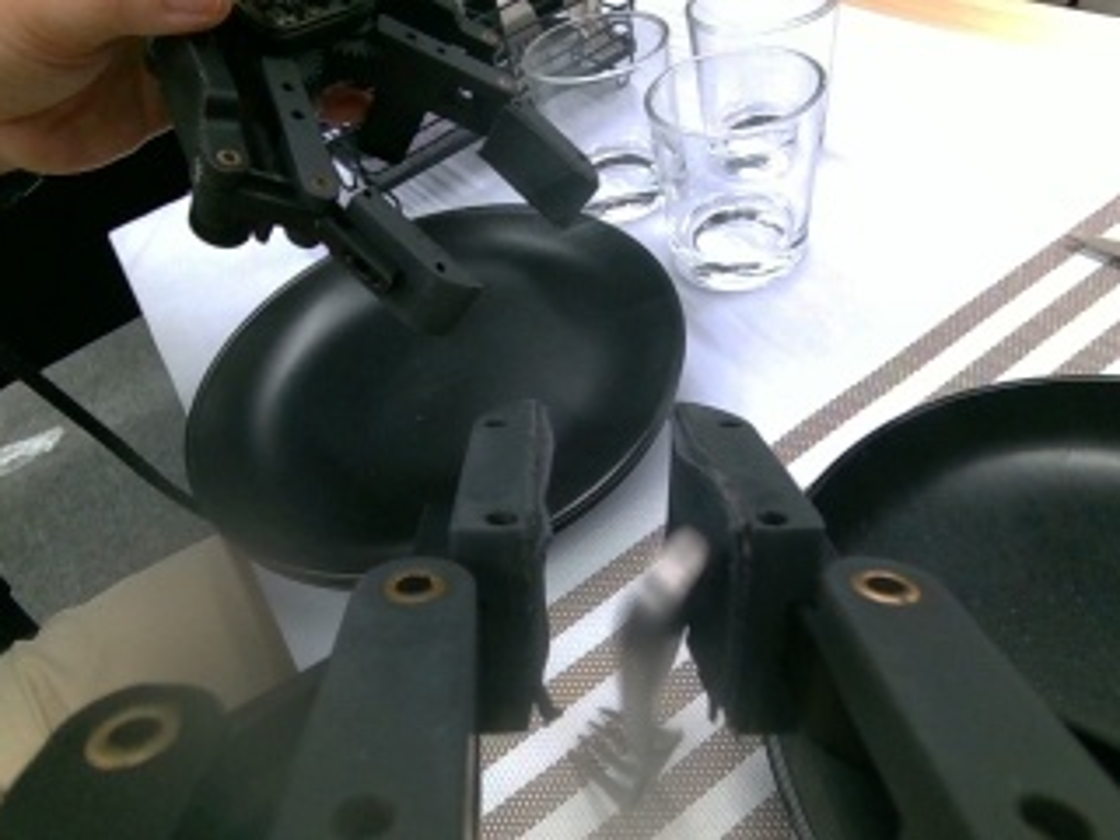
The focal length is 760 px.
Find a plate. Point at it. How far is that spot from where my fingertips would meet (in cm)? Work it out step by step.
Where the fingertips would meet: pixel (601, 462), depth ≈ 11.2 cm
Plate: pixel (337, 404), depth ≈ 33.8 cm
Ahead = object depth - fingertip depth = 33.8 - 11.2 = 22.6 cm
Right of the fingertips ≈ -9.9 cm
Down from the fingertips ≈ -1.3 cm
Straight-line distance = √(ahead² + right² + down²) = √(22.6² + (-9.9)² + (-1.3)²) = 24.7 cm
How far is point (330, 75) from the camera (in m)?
0.24
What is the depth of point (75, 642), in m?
0.40
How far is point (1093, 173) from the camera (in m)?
0.35
